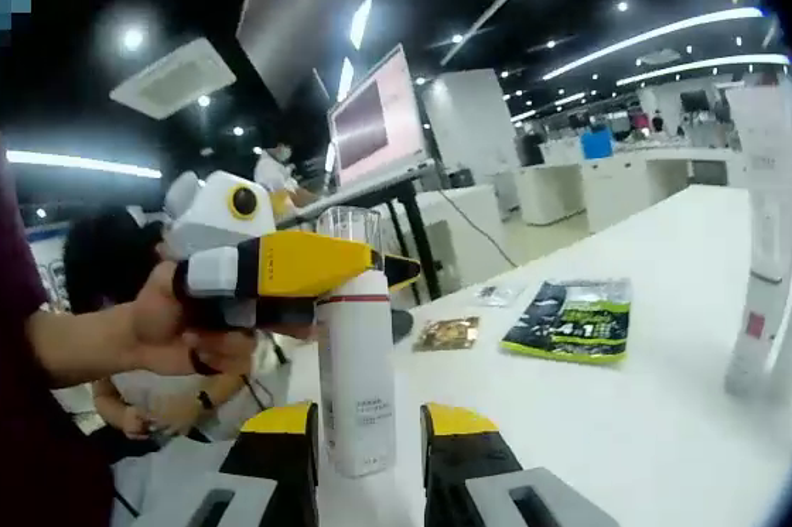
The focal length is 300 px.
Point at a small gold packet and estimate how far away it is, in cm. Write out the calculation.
Pixel: (443, 335)
Edges: (419, 337), (477, 331)
Size in pixels = √((477 - 419)² + (337 - 331)²) = 58 px
Actual size ≈ 6.3 cm
Depth = focal length × actual size / size in pixels = 300 × 6.3 / 58 = 32.6 cm
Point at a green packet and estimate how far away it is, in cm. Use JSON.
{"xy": [576, 318], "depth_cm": 24.0}
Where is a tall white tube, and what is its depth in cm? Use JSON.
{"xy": [352, 314], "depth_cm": 11.3}
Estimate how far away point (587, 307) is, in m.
0.25
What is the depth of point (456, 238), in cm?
185.1
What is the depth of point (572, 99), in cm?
393.8
